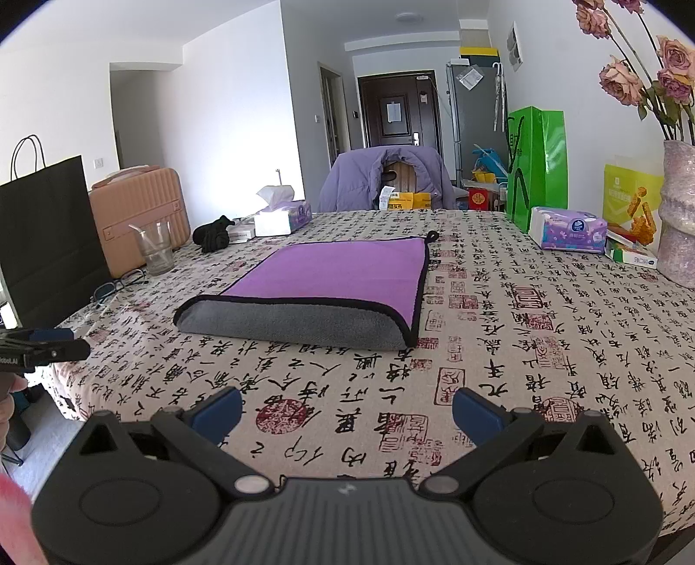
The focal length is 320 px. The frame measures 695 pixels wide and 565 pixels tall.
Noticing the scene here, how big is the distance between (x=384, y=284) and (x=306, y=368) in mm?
179

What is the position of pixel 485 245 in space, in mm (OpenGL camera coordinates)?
(249, 124, -542)

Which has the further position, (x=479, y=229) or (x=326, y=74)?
(x=326, y=74)

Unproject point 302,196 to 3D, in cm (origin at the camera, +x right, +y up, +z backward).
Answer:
(-45.8, 116.3, -305.8)

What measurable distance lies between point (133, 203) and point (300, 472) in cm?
76.9

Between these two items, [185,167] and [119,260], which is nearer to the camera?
[119,260]

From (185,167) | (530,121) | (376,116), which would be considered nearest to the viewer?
(530,121)

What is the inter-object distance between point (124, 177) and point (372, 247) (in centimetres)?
66.3

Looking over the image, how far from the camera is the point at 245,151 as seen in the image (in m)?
2.94

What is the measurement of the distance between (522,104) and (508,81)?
60.1cm

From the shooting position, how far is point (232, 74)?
2504mm

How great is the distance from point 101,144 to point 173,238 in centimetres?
256.6

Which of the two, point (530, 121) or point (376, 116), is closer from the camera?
point (530, 121)

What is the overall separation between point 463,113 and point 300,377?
3.31 meters

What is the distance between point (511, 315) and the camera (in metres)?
0.33

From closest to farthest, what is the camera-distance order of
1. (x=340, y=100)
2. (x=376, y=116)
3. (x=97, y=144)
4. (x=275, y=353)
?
(x=275, y=353) → (x=97, y=144) → (x=340, y=100) → (x=376, y=116)

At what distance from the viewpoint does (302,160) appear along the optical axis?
2950mm

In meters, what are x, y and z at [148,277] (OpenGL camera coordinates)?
(-0.455, 0.081, -0.628)

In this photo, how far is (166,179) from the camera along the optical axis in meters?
0.73

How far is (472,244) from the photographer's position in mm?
551

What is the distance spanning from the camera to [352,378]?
27.3cm

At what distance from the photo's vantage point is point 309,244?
0.64 meters

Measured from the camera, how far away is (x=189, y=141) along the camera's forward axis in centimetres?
303.3
